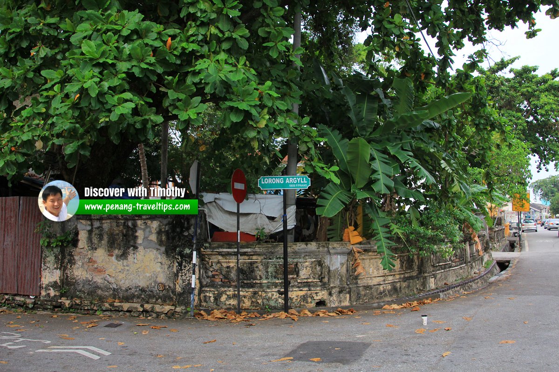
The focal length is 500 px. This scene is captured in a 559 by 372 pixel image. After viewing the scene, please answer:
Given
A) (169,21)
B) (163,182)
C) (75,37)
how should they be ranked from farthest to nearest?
(163,182) → (169,21) → (75,37)

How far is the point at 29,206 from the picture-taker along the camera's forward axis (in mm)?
10352

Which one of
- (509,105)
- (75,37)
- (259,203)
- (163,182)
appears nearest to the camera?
(75,37)

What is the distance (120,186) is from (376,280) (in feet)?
23.1

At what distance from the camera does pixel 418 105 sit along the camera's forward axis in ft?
39.1

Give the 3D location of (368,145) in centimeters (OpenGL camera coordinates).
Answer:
(166, 76, -938)

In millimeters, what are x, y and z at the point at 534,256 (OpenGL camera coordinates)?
(11581, -3210, -22766)

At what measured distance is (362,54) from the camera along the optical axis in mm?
22891

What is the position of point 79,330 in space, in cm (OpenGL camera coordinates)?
(-326, -236, -815)

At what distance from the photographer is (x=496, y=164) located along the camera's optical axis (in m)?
24.1

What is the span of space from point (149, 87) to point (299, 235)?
23.2 feet

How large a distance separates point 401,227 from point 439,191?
1.39m

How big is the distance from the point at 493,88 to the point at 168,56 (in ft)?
92.0

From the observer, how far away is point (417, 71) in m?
11.6

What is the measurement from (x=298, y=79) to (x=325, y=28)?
141 inches

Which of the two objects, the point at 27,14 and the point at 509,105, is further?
the point at 509,105

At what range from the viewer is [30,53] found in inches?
316

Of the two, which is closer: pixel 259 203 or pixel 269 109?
pixel 269 109

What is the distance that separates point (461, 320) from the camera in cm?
861

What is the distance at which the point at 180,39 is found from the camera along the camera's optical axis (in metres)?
7.71

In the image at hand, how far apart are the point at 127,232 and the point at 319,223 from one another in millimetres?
4151

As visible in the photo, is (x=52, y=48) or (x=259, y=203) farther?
(x=259, y=203)

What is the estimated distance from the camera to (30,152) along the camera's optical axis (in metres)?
7.77
